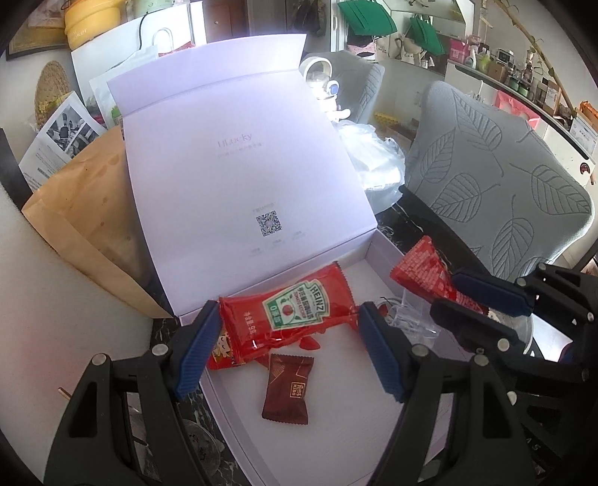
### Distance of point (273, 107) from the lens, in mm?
221 mm

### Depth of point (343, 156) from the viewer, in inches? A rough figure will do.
9 in

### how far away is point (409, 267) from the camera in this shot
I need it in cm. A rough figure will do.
12 cm

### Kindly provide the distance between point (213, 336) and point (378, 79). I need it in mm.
533 mm

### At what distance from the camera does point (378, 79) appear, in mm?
379 mm

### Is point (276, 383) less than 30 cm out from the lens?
Yep

